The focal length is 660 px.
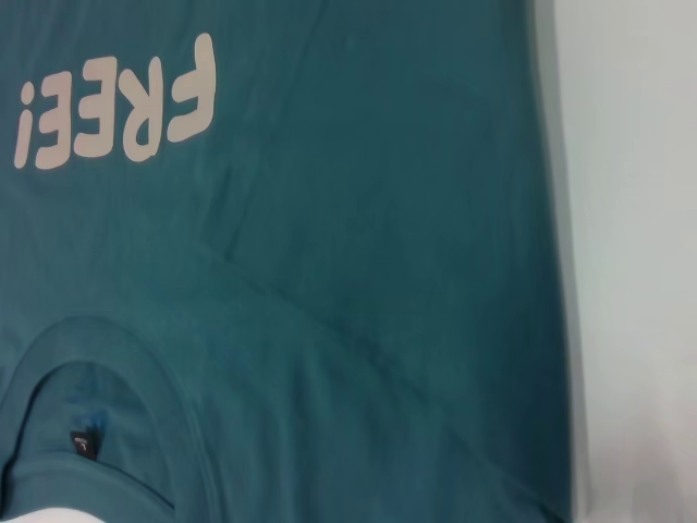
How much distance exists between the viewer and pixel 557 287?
8.44 inches

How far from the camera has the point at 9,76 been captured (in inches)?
16.74

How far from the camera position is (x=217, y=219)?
1.002 feet

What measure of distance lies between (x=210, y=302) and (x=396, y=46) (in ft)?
0.46

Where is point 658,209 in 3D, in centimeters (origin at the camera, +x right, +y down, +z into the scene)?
(9.0, -1.6, 19.9)

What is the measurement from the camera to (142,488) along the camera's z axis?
32.4cm

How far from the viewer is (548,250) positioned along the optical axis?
217 mm

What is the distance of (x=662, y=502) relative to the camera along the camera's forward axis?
0.635 ft

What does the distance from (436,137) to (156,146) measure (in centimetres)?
16.1

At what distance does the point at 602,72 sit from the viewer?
0.690 feet

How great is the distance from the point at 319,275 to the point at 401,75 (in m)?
0.08

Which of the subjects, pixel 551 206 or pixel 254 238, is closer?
pixel 551 206

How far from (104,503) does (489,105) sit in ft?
0.89

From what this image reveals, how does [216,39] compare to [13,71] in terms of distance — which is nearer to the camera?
[216,39]

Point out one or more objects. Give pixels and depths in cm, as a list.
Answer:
- collar (121, 361): 34.1 cm

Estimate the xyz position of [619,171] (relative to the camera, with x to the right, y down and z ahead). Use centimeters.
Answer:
(8.1, -2.8, 20.6)

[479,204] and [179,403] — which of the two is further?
[179,403]

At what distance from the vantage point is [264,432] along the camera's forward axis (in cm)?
28.2
